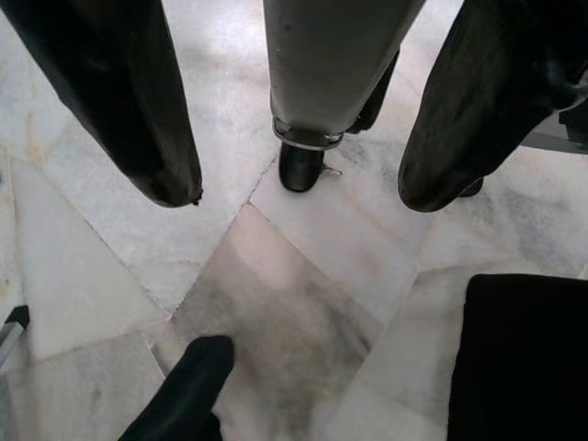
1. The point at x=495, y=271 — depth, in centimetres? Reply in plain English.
Looking through the camera, the point at x=495, y=271 is about 61.6 centimetres away.
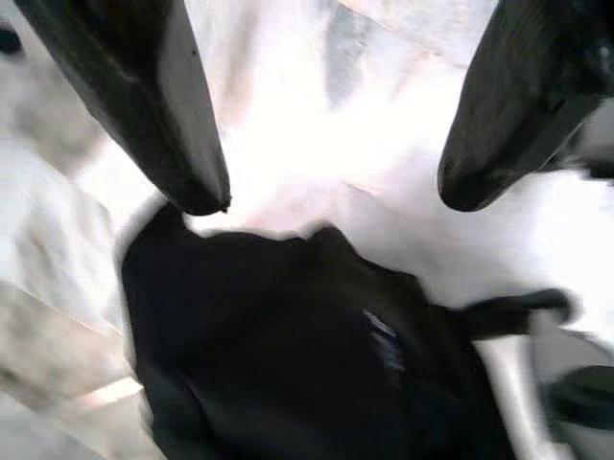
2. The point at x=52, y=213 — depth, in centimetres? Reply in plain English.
Looking through the camera, the point at x=52, y=213 is about 93.4 centimetres away.
